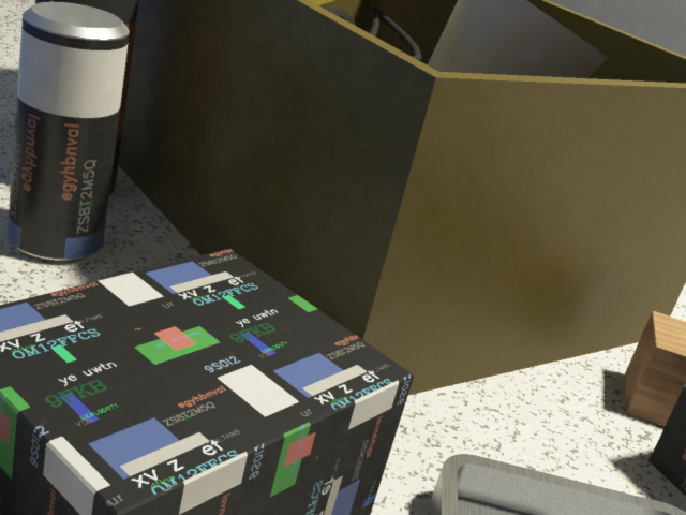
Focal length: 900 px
Nearer to camera: the spot at (5, 186), or the spot at (651, 506)?
Answer: spot at (651, 506)
Of the two, the spot at (422, 74) and the can seen at (65, 130), which one is farther back?
Answer: can seen at (65, 130)
How much depth separates the spot at (512, 6) from the spot at (387, 6)? Answer in centimeters. Leave out the unit.
Answer: 30.3
